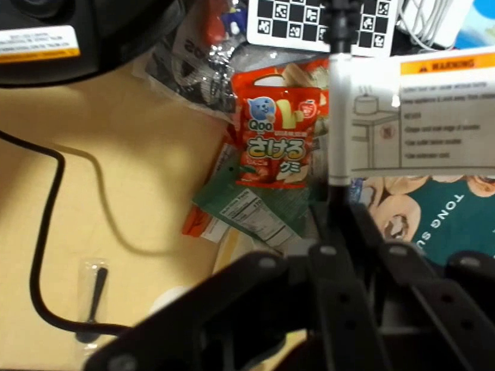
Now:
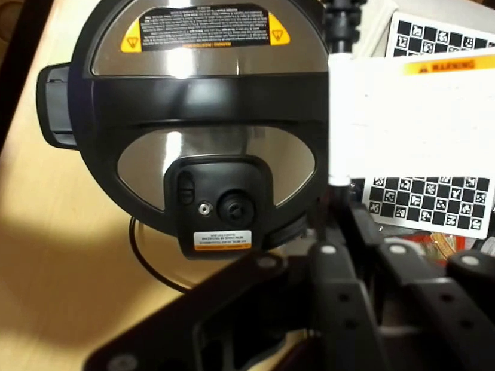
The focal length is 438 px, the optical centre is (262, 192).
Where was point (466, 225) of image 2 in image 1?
[368, 43]
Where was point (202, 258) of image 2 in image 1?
[11, 81]
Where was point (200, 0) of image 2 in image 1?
out of view
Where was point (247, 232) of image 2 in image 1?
[68, 29]
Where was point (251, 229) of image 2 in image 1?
[72, 24]
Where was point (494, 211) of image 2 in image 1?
[397, 24]
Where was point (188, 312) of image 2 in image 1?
on the gripper
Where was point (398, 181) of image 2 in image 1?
out of view
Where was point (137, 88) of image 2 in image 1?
out of view
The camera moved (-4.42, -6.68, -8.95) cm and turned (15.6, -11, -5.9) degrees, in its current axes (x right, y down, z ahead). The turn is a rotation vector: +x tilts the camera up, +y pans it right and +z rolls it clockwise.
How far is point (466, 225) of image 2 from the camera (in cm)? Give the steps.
In image 1: (368, 43)
Lens distortion: small
With the camera's turn undone = (368, 43) rotated by (-15.6, 11, 5.9) degrees = (464, 178)
Parallax in y = 178 - 225 = -47 px
Pixels from centre = 178 - 192 = -14 px
Depth = (focal length * move down - pixels from centre * move ahead) / parallax = (438 * (-6.68) - (-14) * (-8.95)) / (-47) = (-2925.84 - 125.3) / (-47) = -3051.14 / (-47) = 64.9 cm
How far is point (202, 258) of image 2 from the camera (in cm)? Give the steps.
In image 1: (11, 81)
Lens distortion: small
With the camera's turn undone = (11, 81) rotated by (-15.6, 11, 5.9) degrees = (125, 188)
Parallax in x = 125 - 202 = -77 px
Pixels from centre = 125 - 262 = -137 px
Depth = (focal length * move right - pixels from centre * move ahead) / parallax = (438 * (-4.42) - (-137) * (-8.95)) / (-77) = (-1935.96 - 1226.15) / (-77) = -3162.11 / (-77) = 41.1 cm
